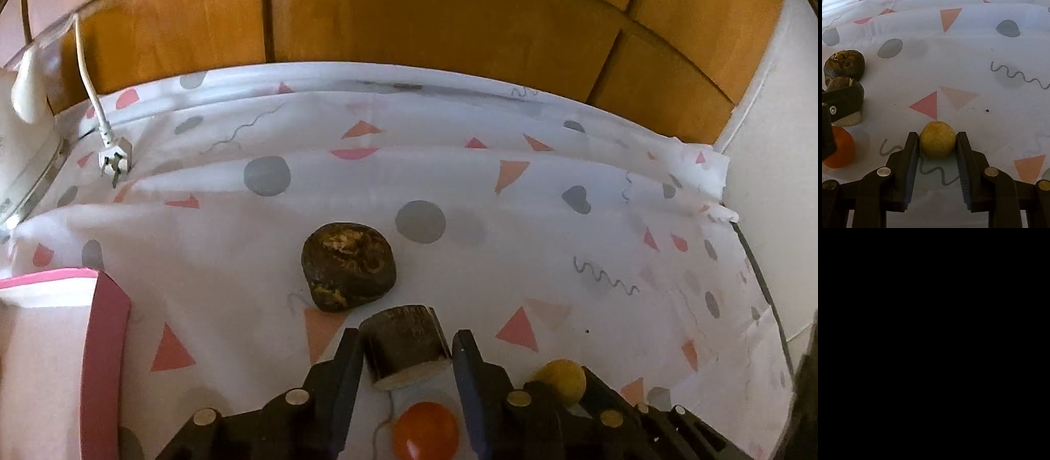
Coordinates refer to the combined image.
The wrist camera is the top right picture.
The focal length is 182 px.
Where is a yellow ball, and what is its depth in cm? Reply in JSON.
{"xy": [937, 140], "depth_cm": 10.5}
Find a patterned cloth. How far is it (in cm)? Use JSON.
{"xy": [1000, 66], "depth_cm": 16.3}
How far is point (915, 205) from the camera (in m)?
0.10
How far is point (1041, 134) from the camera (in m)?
0.12
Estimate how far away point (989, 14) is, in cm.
19.3
